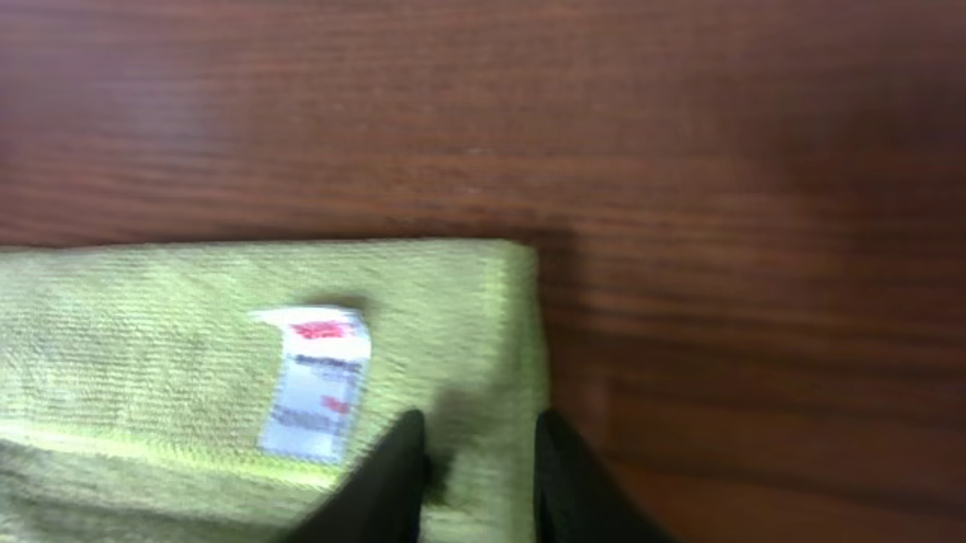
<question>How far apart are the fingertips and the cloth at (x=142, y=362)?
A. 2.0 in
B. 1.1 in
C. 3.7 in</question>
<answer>C</answer>
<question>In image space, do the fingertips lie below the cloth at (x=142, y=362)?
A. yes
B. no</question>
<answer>A</answer>
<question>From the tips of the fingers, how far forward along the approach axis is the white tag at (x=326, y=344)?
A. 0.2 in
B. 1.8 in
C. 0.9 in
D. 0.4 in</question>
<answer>C</answer>
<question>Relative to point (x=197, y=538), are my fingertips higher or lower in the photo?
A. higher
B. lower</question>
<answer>A</answer>
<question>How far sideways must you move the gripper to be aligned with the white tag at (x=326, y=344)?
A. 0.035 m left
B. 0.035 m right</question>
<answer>A</answer>
